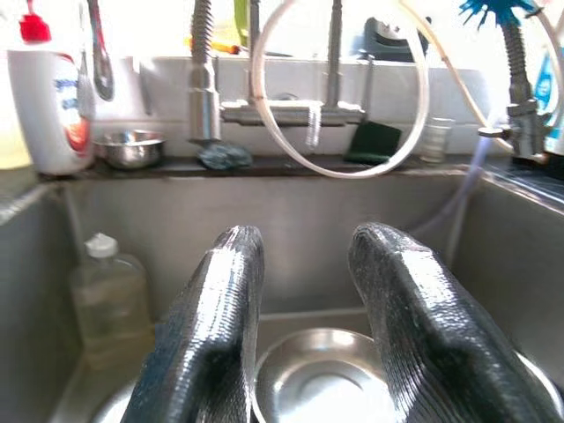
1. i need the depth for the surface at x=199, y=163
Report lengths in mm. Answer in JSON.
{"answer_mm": 444}
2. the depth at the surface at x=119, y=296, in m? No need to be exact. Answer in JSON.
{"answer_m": 0.40}
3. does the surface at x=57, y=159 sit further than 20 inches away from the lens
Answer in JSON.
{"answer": false}
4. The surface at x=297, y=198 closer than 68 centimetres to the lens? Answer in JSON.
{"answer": true}
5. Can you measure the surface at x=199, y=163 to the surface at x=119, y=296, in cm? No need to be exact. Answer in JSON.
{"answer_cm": 18}
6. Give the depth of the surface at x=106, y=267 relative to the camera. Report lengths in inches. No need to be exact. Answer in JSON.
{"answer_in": 15}
